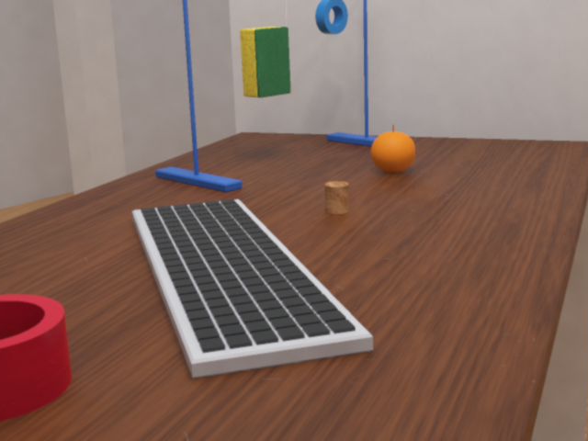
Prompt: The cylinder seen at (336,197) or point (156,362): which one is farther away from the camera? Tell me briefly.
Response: That's the cylinder seen at (336,197).

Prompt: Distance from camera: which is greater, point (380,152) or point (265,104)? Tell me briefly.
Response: Point (265,104) is deeper.

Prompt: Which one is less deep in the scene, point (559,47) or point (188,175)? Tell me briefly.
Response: That's point (188,175).

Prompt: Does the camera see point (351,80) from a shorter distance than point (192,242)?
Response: No

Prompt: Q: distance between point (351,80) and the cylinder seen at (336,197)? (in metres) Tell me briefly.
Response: Straight line: 0.566 m.

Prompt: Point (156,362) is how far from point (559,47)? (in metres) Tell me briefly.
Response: That's roughly 0.980 m.

